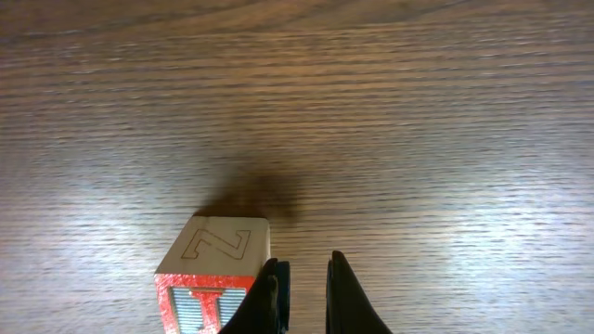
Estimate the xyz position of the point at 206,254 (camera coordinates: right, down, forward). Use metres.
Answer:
(-0.029, 0.028, 0.097)

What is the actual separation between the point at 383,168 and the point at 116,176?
0.310 ft

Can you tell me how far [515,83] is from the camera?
91 mm

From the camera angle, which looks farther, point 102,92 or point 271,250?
point 271,250

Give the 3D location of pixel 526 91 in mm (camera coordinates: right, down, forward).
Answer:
(70, -23, 91)

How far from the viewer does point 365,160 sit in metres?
0.102

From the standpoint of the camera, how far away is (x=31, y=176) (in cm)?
10.8

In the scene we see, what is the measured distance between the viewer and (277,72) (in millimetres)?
92

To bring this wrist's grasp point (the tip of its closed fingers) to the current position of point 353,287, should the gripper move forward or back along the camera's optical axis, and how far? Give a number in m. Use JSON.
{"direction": "back", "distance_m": 0.021}

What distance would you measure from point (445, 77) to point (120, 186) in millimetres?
116

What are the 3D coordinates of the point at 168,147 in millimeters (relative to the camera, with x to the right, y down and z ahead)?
(-44, -7, 102)

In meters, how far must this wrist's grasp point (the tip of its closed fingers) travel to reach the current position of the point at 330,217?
0.026

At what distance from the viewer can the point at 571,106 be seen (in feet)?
0.304

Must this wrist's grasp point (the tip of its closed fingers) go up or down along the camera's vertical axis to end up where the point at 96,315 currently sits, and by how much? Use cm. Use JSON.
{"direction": "down", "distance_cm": 3.3}

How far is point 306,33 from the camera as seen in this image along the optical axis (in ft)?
0.287

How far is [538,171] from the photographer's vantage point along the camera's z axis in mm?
101

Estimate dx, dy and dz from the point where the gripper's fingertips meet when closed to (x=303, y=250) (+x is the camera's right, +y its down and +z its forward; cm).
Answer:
(0.3, -0.2, 2.2)

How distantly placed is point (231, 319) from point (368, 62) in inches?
3.05

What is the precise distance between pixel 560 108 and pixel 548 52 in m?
0.019

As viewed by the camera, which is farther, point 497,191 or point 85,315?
point 85,315

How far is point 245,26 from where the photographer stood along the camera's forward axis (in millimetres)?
87

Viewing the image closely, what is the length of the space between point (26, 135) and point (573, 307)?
219 mm

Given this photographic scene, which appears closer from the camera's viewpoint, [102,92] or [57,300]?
[102,92]

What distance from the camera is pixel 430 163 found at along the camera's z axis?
10.2 cm

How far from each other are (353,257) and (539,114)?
0.259ft
